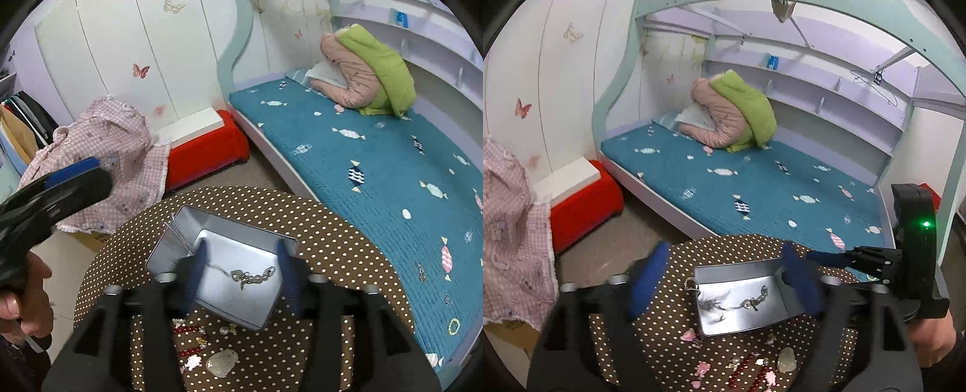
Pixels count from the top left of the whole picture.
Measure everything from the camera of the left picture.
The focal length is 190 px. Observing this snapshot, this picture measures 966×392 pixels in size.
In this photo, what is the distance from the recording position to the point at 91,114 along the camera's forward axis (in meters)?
0.704

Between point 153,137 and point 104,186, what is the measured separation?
46.70 inches

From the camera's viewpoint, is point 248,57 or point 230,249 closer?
point 230,249

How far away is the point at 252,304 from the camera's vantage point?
192mm

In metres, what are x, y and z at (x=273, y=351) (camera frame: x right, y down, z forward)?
(0.035, 0.174, 0.154)

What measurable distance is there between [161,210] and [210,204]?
9.7 cm

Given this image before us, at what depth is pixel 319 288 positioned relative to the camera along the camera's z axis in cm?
7.0

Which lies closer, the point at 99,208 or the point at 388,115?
the point at 99,208

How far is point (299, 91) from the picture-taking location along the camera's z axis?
109.7 cm

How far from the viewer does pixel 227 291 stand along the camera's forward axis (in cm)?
20.9

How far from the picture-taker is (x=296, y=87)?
1.139 metres

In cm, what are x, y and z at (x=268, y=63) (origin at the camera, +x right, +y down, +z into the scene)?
(20.9, -103.5, 116.5)

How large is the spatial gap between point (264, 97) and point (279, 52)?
0.484 metres

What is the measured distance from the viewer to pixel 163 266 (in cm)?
18.6

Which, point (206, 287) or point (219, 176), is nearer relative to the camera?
point (206, 287)

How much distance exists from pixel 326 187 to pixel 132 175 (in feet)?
3.303

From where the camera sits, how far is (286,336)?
6.37 inches

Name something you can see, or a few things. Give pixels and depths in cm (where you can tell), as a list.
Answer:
- round brown polka-dot table (332,241): 22.0 cm
- pale translucent pendant (220,364)
- teal candy-print cover (377,169): 60.0 cm
- silver chain bracelet (249,279)
- pink checked cloth (99,157)
- pink flower charm (193,361)
